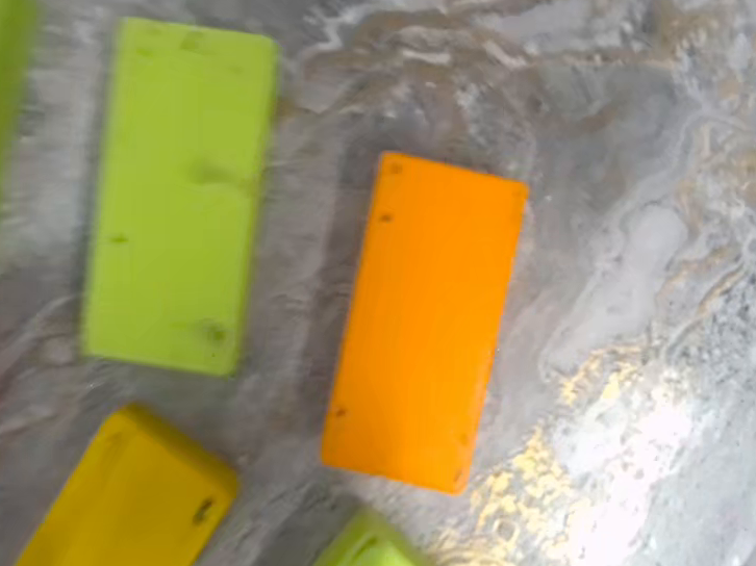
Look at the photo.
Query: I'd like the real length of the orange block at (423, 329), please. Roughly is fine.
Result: That's around 0.06 m.
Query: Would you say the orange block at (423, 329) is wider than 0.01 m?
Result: yes
